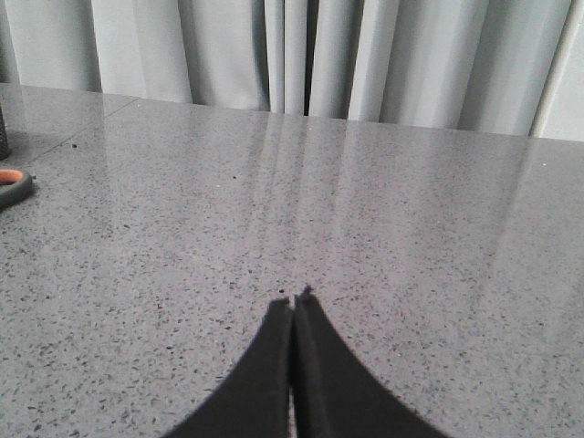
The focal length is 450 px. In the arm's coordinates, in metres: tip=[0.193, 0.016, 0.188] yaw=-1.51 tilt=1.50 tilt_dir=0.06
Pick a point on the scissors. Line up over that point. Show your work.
Scissors: at (15, 182)
Spot straight below the gripper: below the picture
Offset right in the picture ≈ -0.216 m
Offset up in the picture ≈ 0.241 m
Picture right, in the arm's axes = (cos(yaw), sin(yaw)) = (cos(-1.51), sin(-1.51)) = (0.061, -0.998)
Picture up, in the arm's axes = (-sin(yaw), cos(yaw)) = (0.998, 0.061)
Move = offset right × picture right + offset up × picture up = -0.216 × (0.061, -0.998) + 0.241 × (0.998, 0.061) = (0.227, 0.230) m
Target = tip + move = (0.193, 0.016) + (0.227, 0.230) = (0.420, 0.246) m
Distance to move = √(0.227² + 0.230²) = 0.323 m
Lined up to begin with (within 0.02 m)? 0.323 ≥ 0.02, so no
